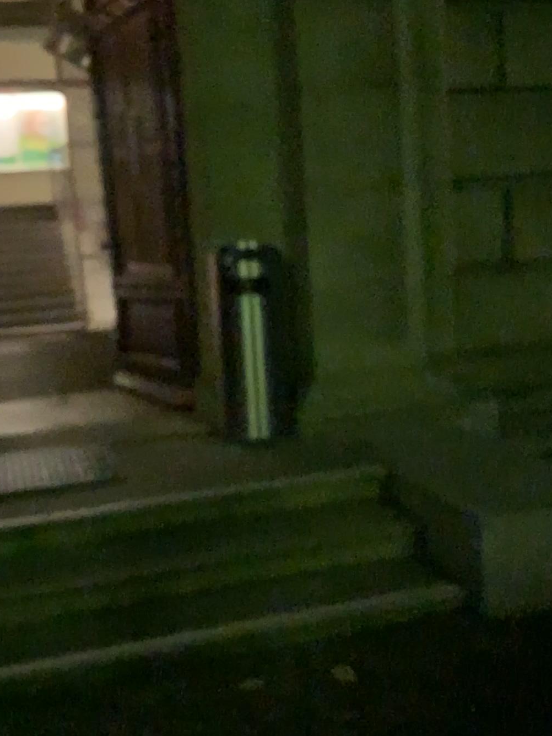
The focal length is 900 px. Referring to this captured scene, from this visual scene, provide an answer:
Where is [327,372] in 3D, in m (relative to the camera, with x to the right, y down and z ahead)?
(0.28, 0.02, 4.85)

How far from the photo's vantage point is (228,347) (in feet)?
15.1

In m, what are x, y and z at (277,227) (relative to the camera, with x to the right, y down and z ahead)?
(0.01, -0.78, 4.98)

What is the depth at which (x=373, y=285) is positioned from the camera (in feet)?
16.1

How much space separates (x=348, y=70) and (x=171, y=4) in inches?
39.7

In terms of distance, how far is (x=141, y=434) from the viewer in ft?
15.5

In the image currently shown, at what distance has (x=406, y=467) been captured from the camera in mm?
4053

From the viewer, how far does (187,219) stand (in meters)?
4.89

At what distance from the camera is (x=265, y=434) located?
462 centimetres

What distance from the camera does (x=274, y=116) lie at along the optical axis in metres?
4.90

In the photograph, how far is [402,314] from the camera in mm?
4966

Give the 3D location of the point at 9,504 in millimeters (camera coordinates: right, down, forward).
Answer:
(-1159, 595, 3865)

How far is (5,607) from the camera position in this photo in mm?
3343

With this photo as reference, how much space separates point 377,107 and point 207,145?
3.03ft
